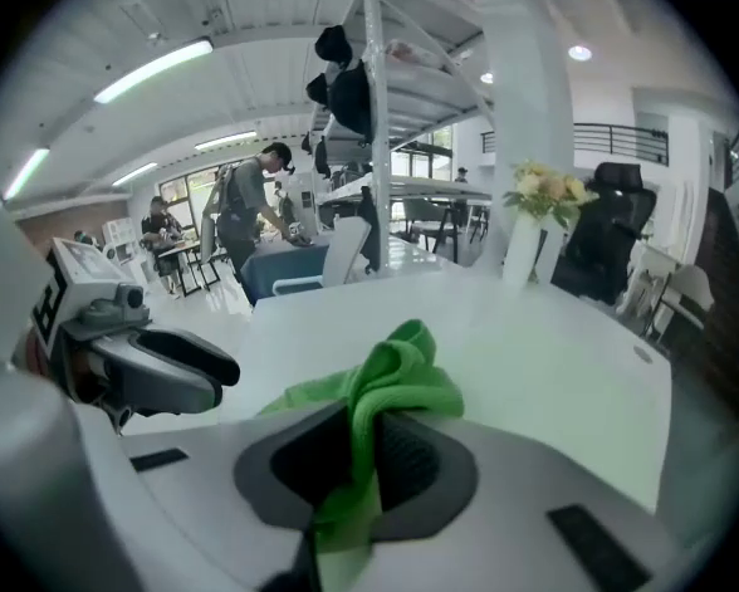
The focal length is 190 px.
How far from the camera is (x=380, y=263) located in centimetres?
60.9

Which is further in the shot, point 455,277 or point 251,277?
point 251,277

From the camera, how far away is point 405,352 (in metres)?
0.104

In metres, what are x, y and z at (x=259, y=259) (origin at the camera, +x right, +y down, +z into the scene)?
(-0.800, -0.272, 1.255)

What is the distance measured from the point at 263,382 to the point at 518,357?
0.351m

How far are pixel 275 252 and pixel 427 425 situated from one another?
4.877 ft

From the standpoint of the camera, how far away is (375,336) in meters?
0.286

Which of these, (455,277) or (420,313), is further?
(455,277)

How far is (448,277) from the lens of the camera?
497mm

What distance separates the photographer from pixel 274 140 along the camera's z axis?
130.82 inches

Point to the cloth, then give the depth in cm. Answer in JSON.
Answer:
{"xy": [390, 371], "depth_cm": 10.0}

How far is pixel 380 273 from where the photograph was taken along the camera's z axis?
627 millimetres

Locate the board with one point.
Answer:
[551, 373]

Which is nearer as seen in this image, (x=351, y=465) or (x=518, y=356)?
(x=351, y=465)

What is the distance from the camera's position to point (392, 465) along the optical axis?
0.076 meters

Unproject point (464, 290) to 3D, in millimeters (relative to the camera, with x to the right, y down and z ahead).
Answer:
(223, -13, 420)

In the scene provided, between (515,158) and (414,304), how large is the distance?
2.067 feet

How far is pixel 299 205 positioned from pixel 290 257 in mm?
3389

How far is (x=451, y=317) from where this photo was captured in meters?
0.327
